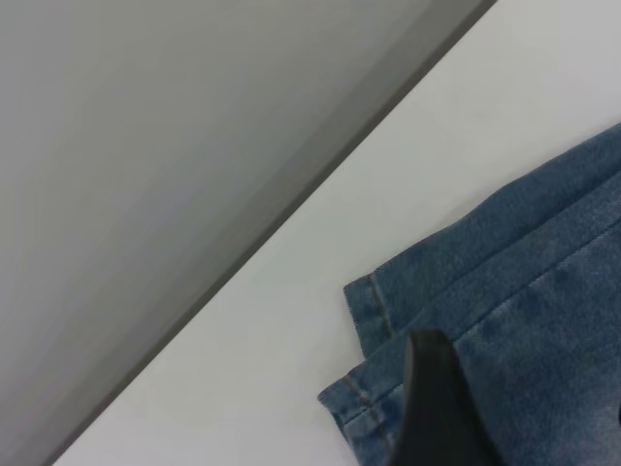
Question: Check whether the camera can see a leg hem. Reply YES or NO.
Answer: YES

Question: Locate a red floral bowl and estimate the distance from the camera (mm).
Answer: can't see any red floral bowl

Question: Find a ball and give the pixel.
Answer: no ball visible

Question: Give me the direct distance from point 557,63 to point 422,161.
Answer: 79 millimetres

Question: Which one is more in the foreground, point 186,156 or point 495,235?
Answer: point 495,235

